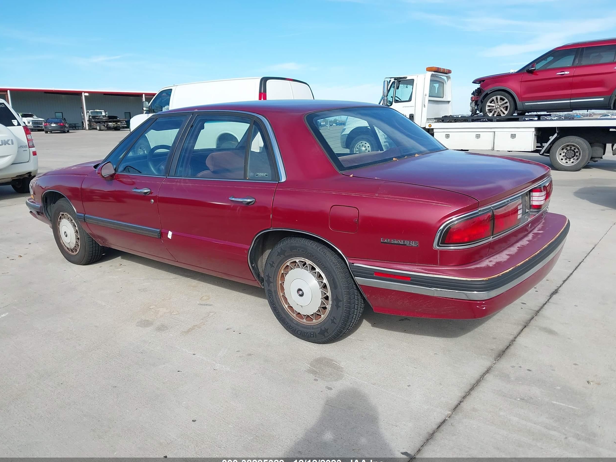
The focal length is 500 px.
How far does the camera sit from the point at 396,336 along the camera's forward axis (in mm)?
3445

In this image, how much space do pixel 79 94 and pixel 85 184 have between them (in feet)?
171

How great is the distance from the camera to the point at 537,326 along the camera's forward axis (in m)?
3.52

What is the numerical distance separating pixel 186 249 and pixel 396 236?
1.85 m

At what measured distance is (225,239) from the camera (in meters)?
3.59

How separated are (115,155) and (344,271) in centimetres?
263

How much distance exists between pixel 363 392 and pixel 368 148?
5.42ft

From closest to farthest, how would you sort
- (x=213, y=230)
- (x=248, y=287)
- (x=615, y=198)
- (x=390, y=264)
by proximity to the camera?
1. (x=390, y=264)
2. (x=213, y=230)
3. (x=248, y=287)
4. (x=615, y=198)

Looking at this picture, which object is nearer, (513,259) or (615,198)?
(513,259)

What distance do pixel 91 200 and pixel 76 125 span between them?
167ft

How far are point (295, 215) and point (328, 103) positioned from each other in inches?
46.0

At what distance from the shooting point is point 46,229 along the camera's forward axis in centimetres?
688

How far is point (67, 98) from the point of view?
5085 cm

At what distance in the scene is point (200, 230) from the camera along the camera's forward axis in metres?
3.74

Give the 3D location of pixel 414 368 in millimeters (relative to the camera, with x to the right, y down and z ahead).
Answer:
(648, 840, 3026)

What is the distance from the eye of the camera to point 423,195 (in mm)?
2716

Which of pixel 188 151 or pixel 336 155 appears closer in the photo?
pixel 336 155

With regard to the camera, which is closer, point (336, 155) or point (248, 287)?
point (336, 155)

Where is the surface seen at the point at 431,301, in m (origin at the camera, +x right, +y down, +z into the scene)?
(0.69, 0.39, 2.77)

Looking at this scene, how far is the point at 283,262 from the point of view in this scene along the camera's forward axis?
3.31 m

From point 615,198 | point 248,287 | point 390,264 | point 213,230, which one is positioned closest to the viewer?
point 390,264

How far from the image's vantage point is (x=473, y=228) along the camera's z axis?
268 cm

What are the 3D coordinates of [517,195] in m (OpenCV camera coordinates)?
(1.29, -0.22, 3.05)
